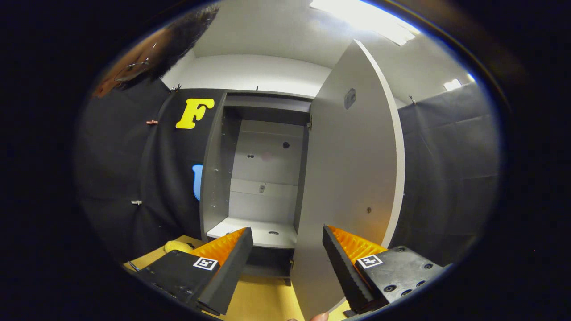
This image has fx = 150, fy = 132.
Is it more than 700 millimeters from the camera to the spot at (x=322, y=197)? no
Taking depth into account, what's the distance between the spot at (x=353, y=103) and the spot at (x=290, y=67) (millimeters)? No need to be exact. Somewhere around 1420 millimeters.
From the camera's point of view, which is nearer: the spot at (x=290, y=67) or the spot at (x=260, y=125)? Going with the spot at (x=260, y=125).
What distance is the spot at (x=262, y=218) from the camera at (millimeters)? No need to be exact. Around 710 millimeters.
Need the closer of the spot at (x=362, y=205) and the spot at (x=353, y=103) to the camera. The spot at (x=362, y=205), by the look of it.
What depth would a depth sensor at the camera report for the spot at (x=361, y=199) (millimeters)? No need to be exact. It's roughly 161 millimeters from the lens.
